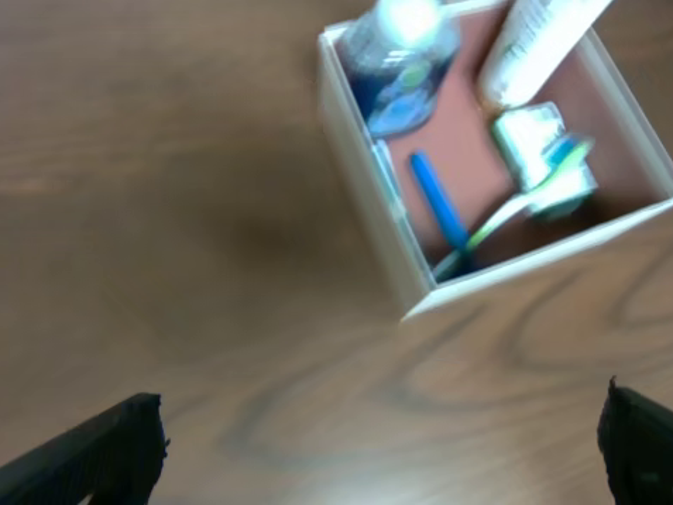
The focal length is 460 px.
can u tell if the Pantene bottle located at (x=549, y=20) is left or right of gripper
right
Moving forward 6.3 in along where it's aimed, does the hand stay short of the Pantene bottle located at (x=549, y=20)? Yes or no?
yes
